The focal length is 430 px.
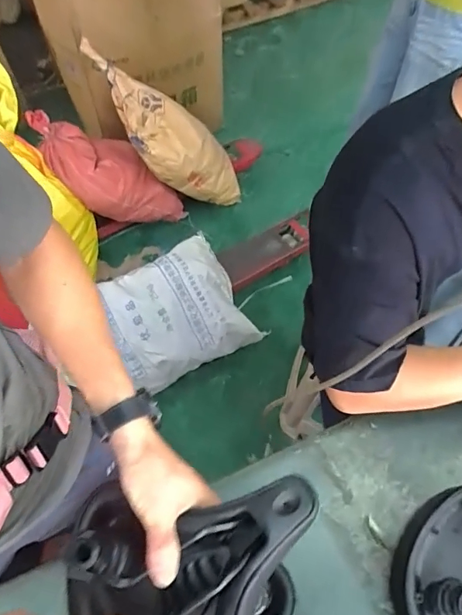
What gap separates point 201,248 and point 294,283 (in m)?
0.407

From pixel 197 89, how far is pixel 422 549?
5.958 ft

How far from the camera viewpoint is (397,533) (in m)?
0.646

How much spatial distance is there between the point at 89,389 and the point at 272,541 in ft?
0.733

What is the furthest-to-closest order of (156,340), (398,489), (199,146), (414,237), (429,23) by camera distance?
(199,146) > (156,340) > (429,23) > (398,489) > (414,237)

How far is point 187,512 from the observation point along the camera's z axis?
1.312 ft

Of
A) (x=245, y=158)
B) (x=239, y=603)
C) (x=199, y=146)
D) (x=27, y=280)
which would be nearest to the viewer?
(x=239, y=603)

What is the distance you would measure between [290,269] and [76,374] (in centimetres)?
134.8

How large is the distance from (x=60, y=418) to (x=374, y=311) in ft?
1.409

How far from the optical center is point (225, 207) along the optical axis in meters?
1.871

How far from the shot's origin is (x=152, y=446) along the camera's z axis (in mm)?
410

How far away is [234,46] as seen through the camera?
94.55 inches

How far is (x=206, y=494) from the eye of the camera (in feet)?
1.368

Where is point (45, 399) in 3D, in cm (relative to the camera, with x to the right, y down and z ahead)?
(-21.3, 10.5, 49.5)

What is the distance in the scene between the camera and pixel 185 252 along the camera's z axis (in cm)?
150.0

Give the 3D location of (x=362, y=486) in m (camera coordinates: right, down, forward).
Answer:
(0.204, 0.279, 0.678)

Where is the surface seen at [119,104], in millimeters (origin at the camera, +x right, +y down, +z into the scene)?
(-376, -685, 1454)

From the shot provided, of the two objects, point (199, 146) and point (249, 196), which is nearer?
point (199, 146)

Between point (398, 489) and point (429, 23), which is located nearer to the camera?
point (398, 489)

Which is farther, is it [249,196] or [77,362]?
[249,196]

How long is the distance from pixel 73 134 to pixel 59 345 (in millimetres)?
1271

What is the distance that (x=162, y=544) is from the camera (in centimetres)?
35.8

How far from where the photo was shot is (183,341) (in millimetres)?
1418
